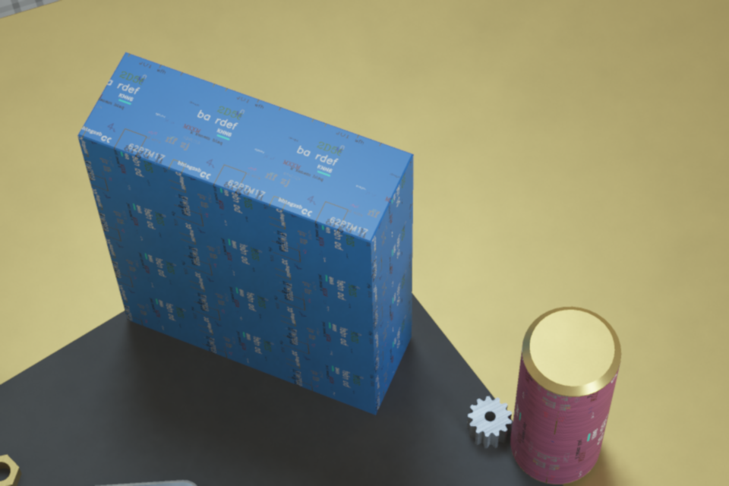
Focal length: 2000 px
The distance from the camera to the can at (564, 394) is 105.6 cm.
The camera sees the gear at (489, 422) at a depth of 117.1 cm.
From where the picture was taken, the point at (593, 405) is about 107.3 cm away.
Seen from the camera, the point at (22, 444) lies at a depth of 118.8 cm.
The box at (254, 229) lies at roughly 104.5 cm from the camera.
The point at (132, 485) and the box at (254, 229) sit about 20.7 cm from each other.
